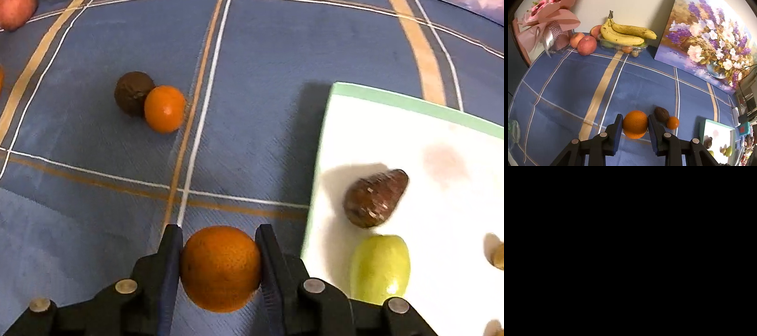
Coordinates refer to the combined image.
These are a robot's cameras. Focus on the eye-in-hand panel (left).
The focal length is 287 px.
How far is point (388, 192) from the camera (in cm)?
15.4
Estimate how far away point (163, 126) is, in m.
0.21
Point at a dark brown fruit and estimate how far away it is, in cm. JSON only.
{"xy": [133, 93], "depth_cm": 21.7}
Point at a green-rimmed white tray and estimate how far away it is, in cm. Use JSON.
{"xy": [446, 119], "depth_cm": 17.4}
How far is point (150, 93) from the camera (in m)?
0.21
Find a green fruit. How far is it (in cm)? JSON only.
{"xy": [380, 268], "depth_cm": 12.9}
